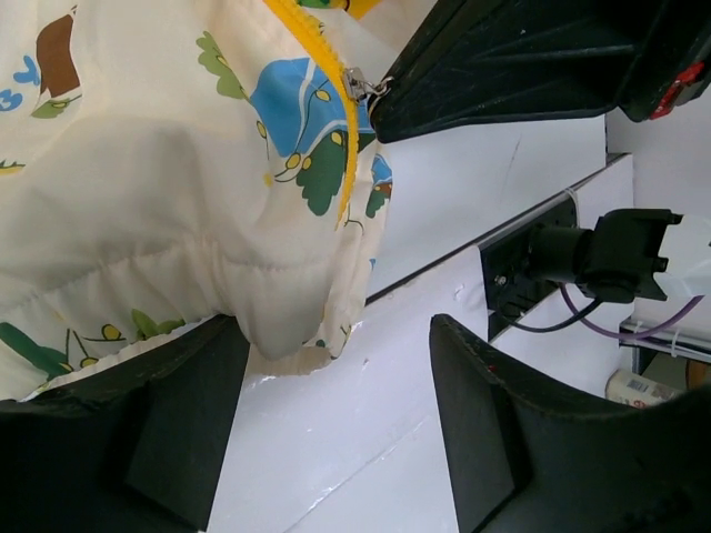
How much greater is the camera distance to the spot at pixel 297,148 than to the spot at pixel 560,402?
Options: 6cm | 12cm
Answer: 6cm
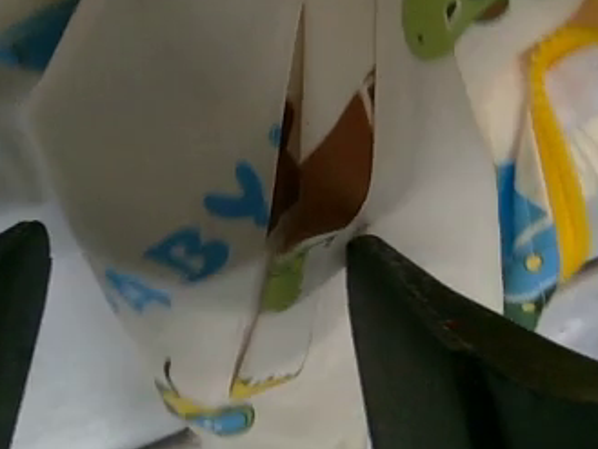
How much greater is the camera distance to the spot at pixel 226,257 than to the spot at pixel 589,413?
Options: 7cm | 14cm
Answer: 7cm
